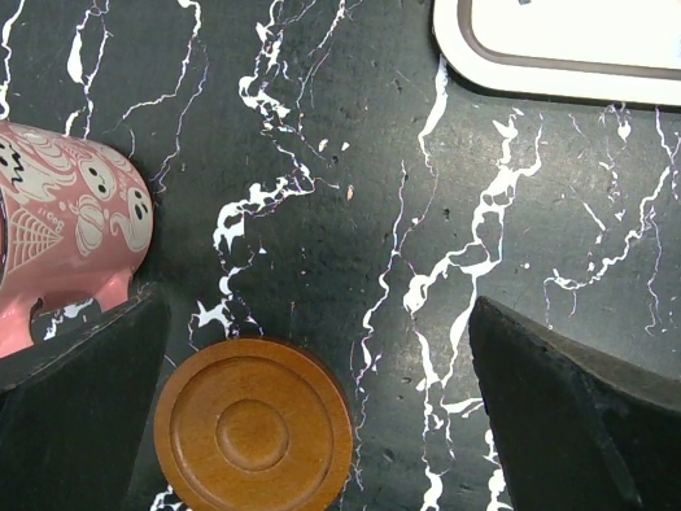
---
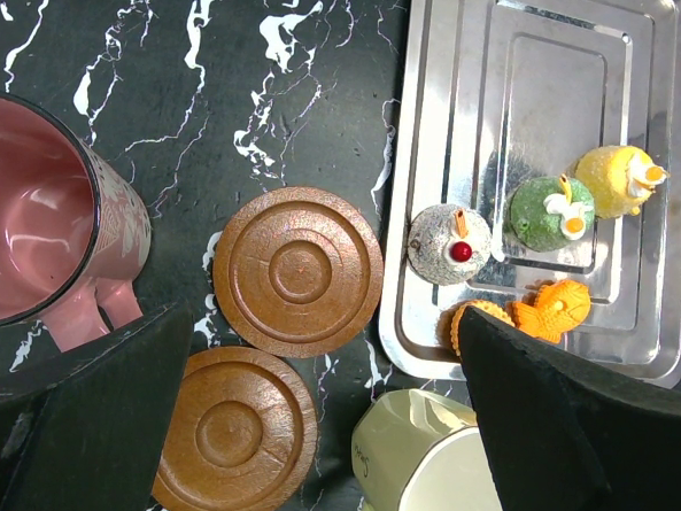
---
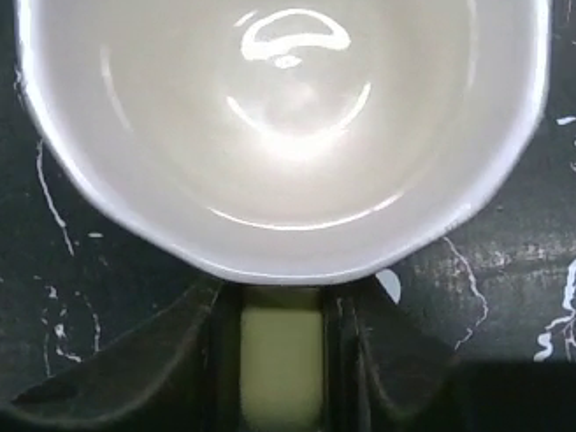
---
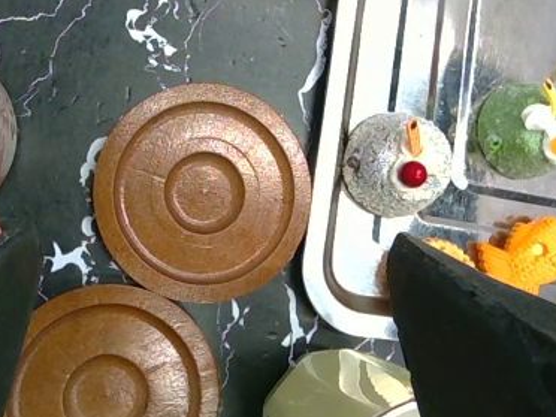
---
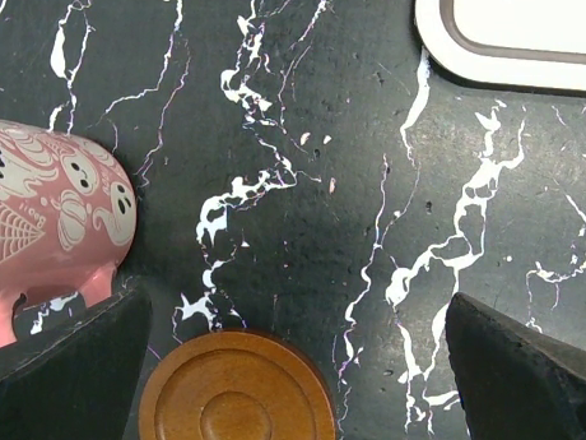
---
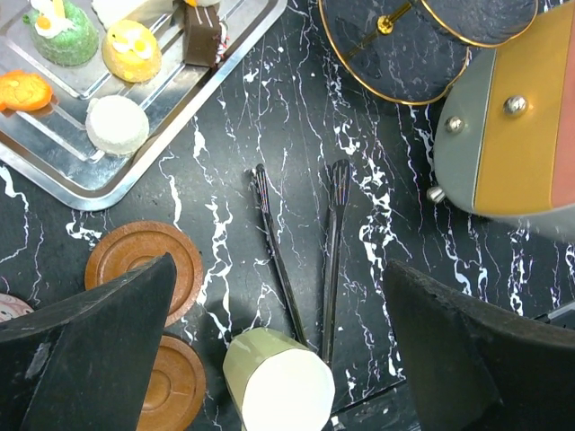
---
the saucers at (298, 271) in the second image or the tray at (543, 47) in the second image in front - the saucers
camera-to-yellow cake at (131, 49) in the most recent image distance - 325 millimeters
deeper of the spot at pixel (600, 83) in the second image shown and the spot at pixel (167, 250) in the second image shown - the spot at pixel (600, 83) in the second image shown
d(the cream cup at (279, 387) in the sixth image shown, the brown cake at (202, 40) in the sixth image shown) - 329 millimeters
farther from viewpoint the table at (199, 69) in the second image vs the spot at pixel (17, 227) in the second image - the table at (199, 69) in the second image
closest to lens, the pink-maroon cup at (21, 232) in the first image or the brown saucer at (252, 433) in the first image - the pink-maroon cup
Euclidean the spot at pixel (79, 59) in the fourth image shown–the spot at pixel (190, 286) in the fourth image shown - 126 millimeters
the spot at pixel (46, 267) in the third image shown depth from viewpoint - 243 millimeters
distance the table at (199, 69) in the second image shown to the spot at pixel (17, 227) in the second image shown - 146 millimeters
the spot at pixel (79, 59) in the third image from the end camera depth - 281 millimeters
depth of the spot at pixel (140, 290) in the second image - 273 millimeters
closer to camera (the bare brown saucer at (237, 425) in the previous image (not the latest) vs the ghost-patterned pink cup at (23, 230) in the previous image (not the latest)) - the ghost-patterned pink cup
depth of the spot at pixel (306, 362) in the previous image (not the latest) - 262 millimeters
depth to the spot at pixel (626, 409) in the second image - 68 millimeters
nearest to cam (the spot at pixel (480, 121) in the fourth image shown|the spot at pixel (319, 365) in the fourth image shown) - the spot at pixel (319, 365) in the fourth image shown
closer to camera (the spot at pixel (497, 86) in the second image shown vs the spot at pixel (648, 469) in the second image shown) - the spot at pixel (648, 469) in the second image shown
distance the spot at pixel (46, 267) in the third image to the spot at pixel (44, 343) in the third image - 27 millimeters
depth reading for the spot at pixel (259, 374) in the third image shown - 134 millimeters
